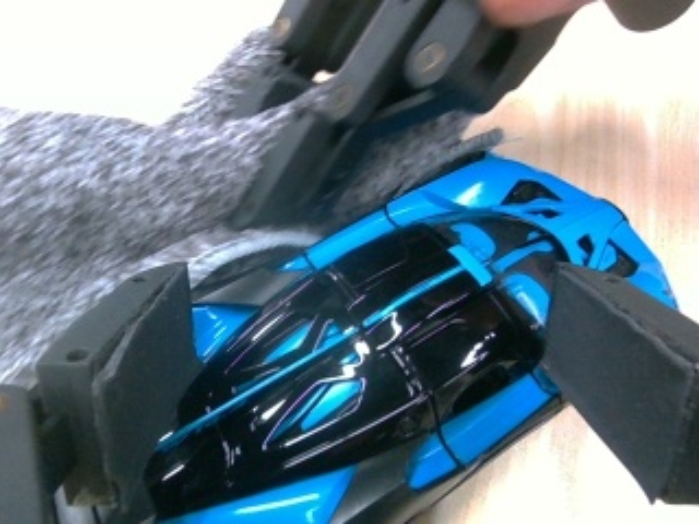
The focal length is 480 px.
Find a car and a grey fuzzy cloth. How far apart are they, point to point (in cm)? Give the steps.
Car: at (370, 385), depth ≈ 9.3 cm
Grey fuzzy cloth: at (25, 206), depth ≈ 10.6 cm
Gap across the image ≈ 8.4 cm
Depth gap = 10.6 - 9.3 = 1.3 cm
Distance = √(gap across the image² + depth gap²) = √(8.4² + 1.3²) = 8.5 cm
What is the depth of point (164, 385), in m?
0.079
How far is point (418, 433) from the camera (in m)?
0.092
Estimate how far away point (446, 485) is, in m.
0.093
